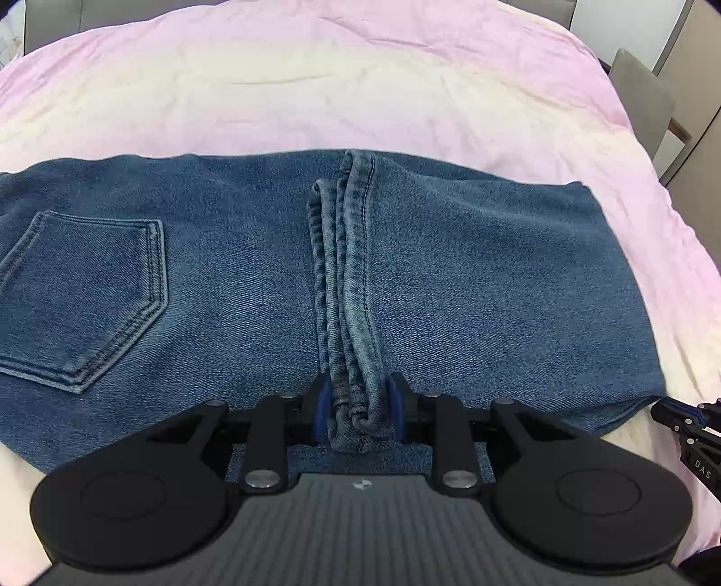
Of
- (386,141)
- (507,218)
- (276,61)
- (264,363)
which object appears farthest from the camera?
(276,61)

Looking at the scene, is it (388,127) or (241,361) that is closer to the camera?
(241,361)

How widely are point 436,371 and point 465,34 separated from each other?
64.6 centimetres

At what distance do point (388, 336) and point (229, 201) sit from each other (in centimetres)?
13.7

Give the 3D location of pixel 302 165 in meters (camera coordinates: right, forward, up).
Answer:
(-0.043, 0.222, 0.095)

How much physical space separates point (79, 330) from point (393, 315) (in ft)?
0.562

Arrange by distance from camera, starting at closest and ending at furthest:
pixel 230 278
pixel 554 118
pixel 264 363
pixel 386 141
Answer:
pixel 264 363 < pixel 230 278 < pixel 386 141 < pixel 554 118

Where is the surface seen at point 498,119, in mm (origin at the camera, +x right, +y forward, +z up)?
(172, 352, 228)

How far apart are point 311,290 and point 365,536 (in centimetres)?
13.5

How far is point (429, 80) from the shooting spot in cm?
36.5

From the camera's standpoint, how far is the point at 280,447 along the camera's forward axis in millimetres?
73

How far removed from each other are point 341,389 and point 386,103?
0.987ft

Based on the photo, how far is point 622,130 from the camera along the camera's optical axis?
1.698 feet

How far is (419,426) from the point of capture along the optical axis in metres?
0.093

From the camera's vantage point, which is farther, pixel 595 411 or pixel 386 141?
pixel 386 141

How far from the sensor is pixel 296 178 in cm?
21.7

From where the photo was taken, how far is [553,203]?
23.5 cm

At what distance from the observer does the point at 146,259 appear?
6.55 inches

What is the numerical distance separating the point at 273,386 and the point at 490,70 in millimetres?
583

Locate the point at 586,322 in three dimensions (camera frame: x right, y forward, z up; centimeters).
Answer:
(14.7, 18.3, -1.5)

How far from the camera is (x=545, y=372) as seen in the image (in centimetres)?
16.1

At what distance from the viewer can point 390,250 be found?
17.7 cm
